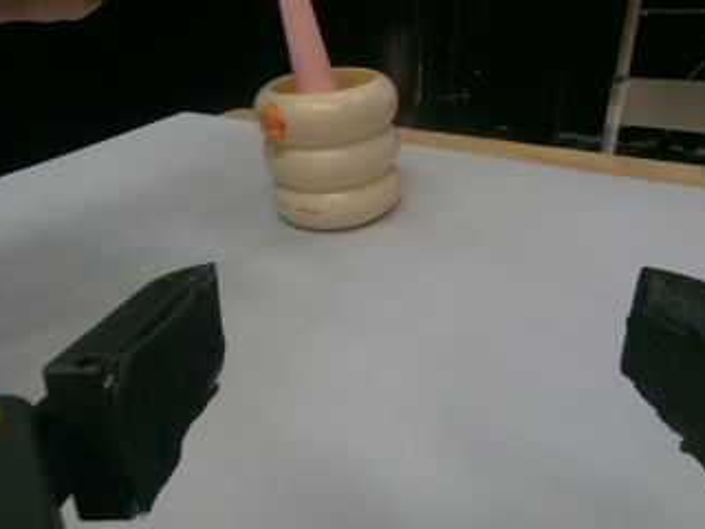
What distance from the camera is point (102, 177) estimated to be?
0.505m

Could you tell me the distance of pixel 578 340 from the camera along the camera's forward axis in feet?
0.776

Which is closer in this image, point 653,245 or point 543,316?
point 543,316

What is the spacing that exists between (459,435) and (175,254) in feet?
0.804

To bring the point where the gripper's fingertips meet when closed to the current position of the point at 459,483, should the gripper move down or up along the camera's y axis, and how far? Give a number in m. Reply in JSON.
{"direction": "down", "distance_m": 0.078}

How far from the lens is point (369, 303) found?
28.1cm

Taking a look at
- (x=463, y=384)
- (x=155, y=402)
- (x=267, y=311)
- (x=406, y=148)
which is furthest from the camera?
(x=406, y=148)

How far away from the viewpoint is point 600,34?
1540mm

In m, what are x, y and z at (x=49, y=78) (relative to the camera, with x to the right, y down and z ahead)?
(-0.523, -0.323, 0.847)

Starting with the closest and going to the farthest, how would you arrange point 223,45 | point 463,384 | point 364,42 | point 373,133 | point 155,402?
1. point 155,402
2. point 463,384
3. point 373,133
4. point 223,45
5. point 364,42

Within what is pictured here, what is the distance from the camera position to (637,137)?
1.809 m

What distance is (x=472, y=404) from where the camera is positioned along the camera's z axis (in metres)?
0.212

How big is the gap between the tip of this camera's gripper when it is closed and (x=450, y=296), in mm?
172

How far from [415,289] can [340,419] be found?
101mm

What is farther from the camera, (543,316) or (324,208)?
(324,208)

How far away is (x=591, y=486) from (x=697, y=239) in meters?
0.206

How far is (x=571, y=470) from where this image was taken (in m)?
0.180

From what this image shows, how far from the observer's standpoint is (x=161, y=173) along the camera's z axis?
0.499 meters

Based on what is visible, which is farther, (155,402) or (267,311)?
(267,311)

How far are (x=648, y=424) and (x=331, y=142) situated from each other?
9.28 inches

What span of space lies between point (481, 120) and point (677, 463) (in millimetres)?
2009

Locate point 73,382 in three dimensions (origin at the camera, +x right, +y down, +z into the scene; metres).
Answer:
(-0.035, 0.015, 0.062)

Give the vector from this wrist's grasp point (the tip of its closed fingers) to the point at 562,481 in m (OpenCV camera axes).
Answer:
(0.066, 0.076, 0.065)

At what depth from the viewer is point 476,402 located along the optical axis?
213 mm

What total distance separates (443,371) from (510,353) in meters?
0.035

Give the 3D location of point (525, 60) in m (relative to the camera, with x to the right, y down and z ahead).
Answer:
(0.629, -0.742, 1.707)

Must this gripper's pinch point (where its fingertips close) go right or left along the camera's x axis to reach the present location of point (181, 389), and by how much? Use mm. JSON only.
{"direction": "left", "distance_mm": 41}
